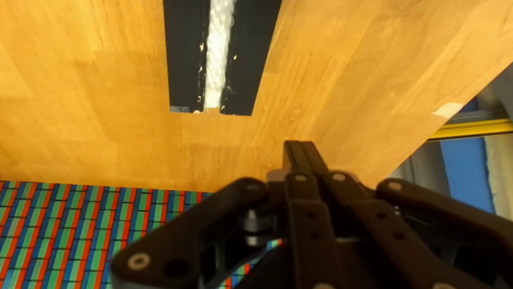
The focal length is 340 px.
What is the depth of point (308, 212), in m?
0.098
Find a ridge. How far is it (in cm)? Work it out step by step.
Location: (222, 15)
Endpoints: (208, 33), (230, 35)
Size in pixels = sqrt((230 - 208)^2 + (35 - 33)^2) = 22 px
Real size ≈ 1.4 cm
Distance from the camera = focal length * real size / size in pixels = 340 * 1.4 / 22 = 21.6 cm
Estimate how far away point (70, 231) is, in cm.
77.1
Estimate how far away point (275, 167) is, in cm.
48.0
